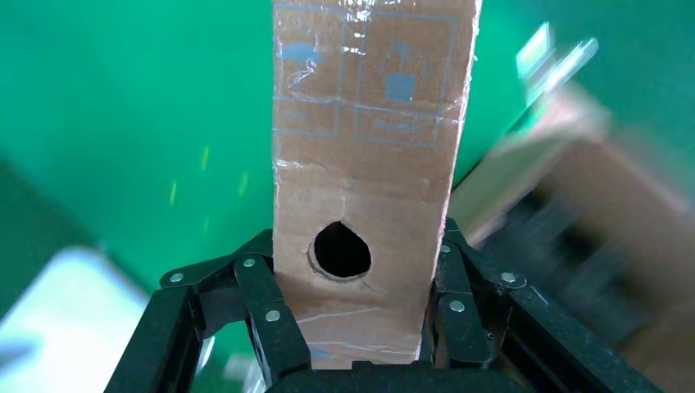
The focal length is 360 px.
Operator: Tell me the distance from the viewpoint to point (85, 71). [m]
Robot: 0.489 m
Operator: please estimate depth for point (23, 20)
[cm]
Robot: 48.8 cm
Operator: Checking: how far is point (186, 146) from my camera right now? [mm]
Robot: 486 mm
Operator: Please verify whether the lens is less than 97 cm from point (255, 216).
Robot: yes
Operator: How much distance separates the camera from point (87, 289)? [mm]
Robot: 509 mm
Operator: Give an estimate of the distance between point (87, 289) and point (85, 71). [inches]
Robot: 12.1 in
